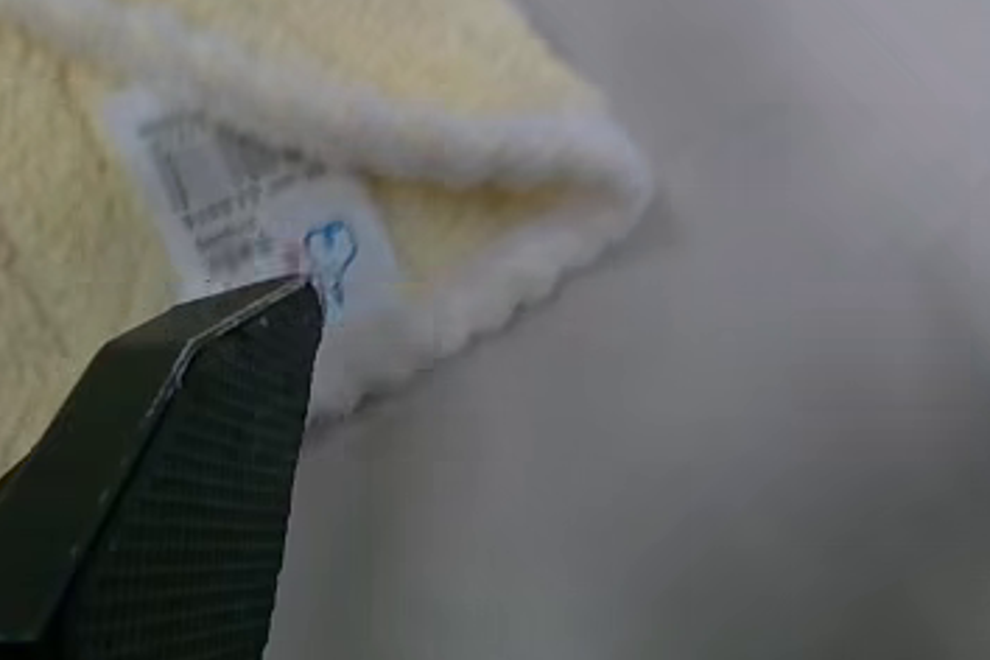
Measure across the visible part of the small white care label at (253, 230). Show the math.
Physical size ≈ 3.0 cm
Opposite edges: (138, 180), (397, 293)
Size in pixels = √((397 - 138)² + (293 - 180)²) = 283 px
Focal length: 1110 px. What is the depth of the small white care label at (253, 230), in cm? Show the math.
Distance = focal length × physical size / size in pixels = 1110 × 3.0 / 283 = 11.8 cm
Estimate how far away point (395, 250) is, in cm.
12.5
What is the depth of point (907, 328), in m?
0.144
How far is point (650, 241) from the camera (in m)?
0.137
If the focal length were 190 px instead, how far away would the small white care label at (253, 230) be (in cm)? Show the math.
Distance = focal length × physical size / size in pixels = 190 × 3.0 / 283 = 2.0 cm
